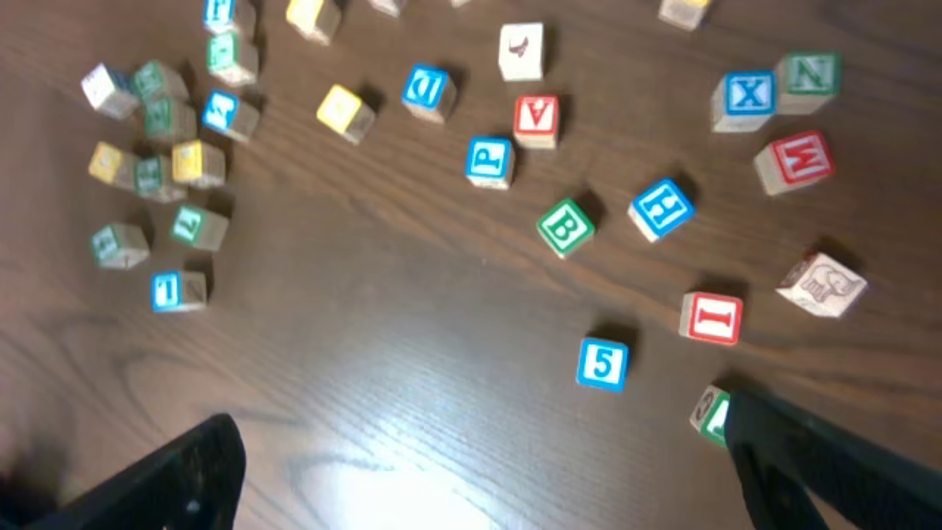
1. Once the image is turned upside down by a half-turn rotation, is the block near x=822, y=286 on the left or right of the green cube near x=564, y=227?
Left
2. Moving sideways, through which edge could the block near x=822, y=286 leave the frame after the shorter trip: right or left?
Right
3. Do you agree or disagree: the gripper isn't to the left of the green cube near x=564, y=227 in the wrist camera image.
Disagree
